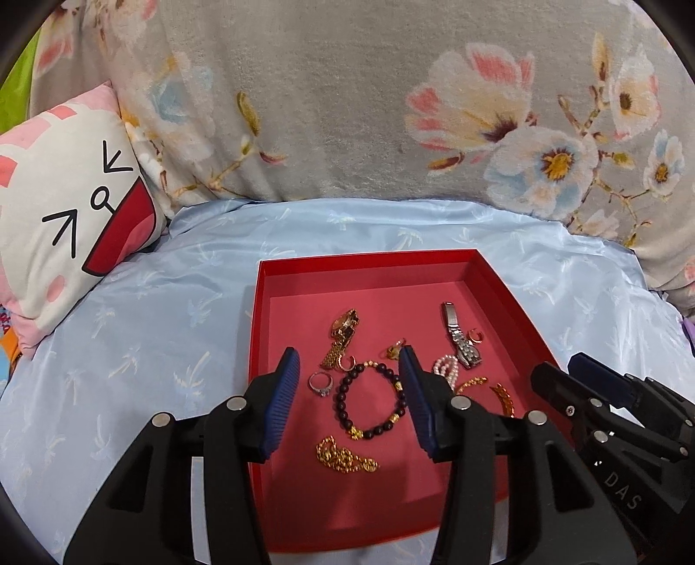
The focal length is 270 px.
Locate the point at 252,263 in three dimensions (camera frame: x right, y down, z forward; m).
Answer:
(-0.115, -0.022, 0.306)

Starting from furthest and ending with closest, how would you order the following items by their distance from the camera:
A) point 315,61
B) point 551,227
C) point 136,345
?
point 551,227 > point 315,61 > point 136,345

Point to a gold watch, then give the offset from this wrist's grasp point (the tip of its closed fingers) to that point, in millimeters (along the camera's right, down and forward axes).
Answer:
[341,337], offset (-5, 14, 106)

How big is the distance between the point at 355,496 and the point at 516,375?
18.5 centimetres

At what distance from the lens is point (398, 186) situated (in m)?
0.39

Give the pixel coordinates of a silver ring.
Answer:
(322, 383)

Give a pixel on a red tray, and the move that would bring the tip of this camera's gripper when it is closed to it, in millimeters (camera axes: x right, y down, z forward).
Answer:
(494,282), offset (157, -35, 124)

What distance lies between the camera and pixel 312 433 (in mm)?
176

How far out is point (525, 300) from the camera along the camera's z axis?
28.8 cm

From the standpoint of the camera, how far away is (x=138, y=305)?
251 millimetres

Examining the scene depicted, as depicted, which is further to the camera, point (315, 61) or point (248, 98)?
point (248, 98)

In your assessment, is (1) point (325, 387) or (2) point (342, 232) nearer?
(1) point (325, 387)

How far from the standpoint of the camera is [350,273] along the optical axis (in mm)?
277

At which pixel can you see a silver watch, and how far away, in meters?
(461, 341), 0.239 meters

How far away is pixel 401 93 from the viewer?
273mm

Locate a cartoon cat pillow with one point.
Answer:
[74, 208]

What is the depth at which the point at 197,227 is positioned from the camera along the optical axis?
0.36m

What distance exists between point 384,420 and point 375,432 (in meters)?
0.01

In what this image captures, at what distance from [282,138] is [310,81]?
0.307 ft

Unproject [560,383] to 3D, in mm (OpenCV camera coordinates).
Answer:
(106, 51, 95)

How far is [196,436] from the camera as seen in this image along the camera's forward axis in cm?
6.4

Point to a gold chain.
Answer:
(343, 456)

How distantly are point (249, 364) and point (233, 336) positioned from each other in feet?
0.29
